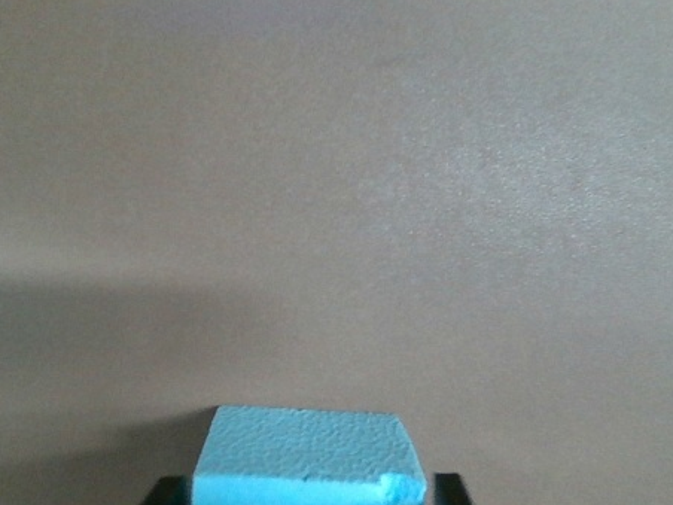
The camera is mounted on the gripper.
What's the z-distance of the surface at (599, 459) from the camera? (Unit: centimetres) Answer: 19.7 cm
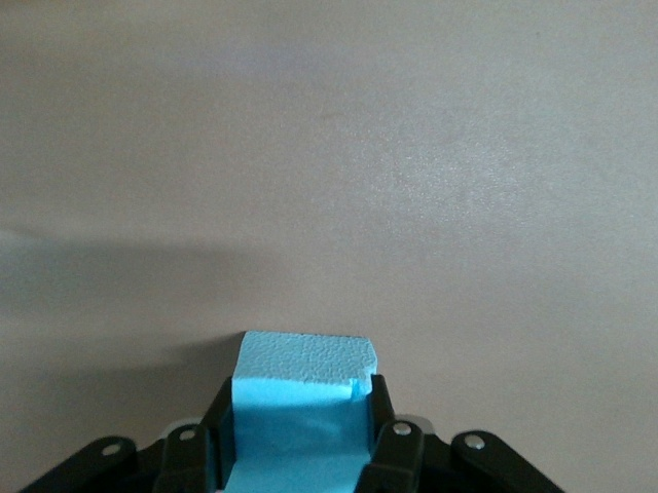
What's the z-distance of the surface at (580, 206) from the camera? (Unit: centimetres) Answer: 20.4 cm
